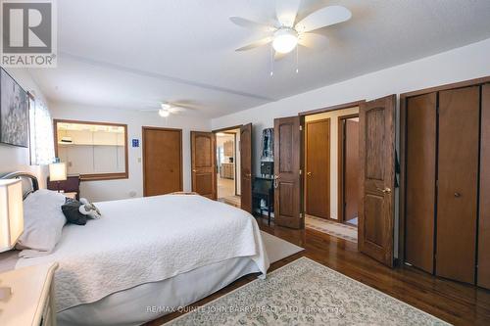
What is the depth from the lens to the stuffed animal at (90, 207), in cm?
208.4
